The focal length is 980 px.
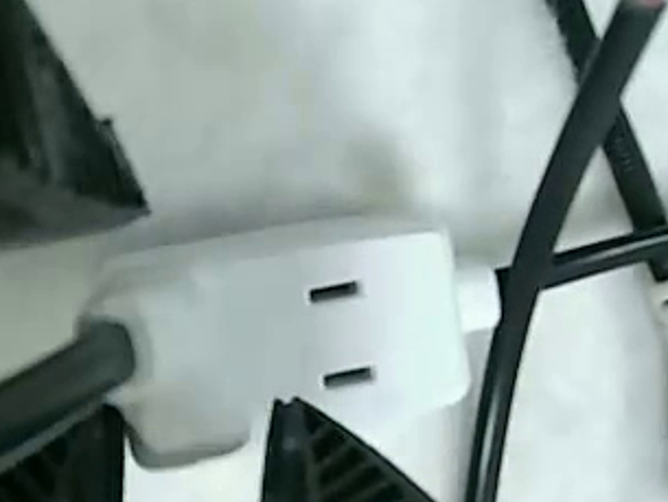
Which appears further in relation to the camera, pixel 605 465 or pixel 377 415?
pixel 605 465

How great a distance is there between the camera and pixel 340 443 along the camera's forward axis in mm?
119

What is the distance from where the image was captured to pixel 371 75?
6.32 inches

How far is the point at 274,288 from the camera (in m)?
0.14

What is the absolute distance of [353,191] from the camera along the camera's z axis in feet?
0.53

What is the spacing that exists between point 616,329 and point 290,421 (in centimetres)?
7.4

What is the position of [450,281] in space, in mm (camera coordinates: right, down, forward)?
(17, 4, 145)

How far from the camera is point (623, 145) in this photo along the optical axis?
166 mm

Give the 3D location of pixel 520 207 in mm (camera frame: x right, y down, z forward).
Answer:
(30, -7, 168)

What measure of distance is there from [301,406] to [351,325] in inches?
0.69

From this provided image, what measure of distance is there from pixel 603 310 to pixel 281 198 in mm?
58

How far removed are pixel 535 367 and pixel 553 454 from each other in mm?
16

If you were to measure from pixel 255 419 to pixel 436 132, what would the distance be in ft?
0.19

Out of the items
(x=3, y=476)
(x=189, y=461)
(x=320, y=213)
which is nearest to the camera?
(x=3, y=476)

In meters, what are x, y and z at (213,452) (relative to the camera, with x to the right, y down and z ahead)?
(-0.017, 0.028, 0.137)

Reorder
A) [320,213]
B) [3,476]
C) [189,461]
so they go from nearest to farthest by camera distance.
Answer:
[3,476]
[189,461]
[320,213]

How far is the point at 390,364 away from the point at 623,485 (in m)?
0.06

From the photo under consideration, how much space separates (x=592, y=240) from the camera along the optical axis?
0.17 m

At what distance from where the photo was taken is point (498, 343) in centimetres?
16.3

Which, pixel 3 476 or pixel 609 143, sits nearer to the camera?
pixel 3 476

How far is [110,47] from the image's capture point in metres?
0.15

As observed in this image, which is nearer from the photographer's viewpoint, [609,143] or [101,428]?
[101,428]

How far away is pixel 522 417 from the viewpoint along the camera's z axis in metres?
0.17
